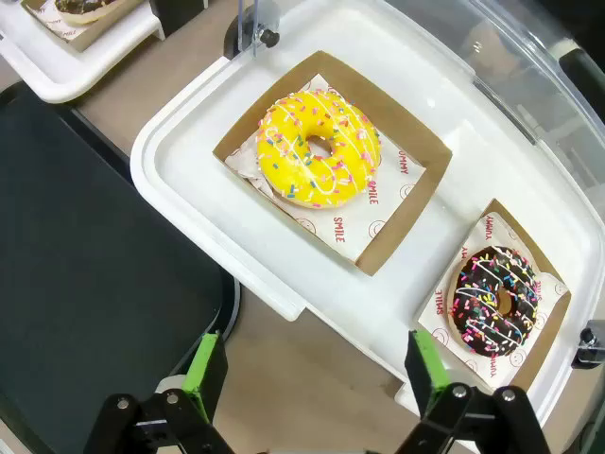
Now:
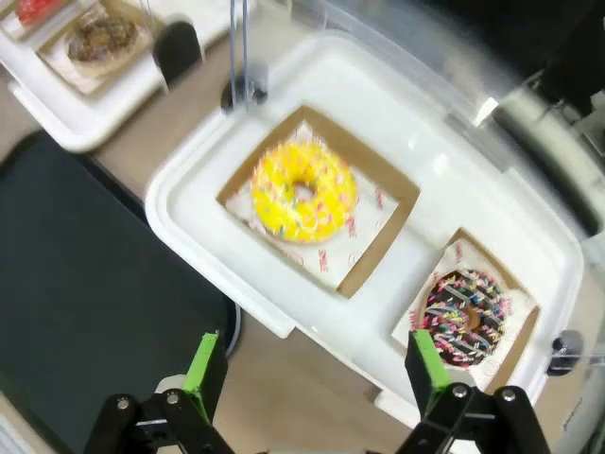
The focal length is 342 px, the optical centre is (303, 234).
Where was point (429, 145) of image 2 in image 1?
[456, 107]
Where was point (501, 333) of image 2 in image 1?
[534, 320]
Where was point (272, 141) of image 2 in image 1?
[282, 91]
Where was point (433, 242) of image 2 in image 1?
[462, 215]
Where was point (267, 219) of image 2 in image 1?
[275, 178]
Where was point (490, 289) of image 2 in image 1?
[524, 271]
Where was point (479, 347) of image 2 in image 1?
[512, 336]
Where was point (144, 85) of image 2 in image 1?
[136, 31]
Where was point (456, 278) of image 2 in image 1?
[489, 256]
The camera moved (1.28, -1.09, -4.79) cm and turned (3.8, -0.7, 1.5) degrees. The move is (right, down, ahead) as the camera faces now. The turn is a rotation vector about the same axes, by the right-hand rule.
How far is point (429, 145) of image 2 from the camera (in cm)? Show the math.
In image 1: (456, 107)
Lens distortion: too large to triangulate
Depth ≈ 36.0 cm
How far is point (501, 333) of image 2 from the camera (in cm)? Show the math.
In image 1: (534, 320)
Lens distortion: too large to triangulate
Depth ≈ 27.9 cm
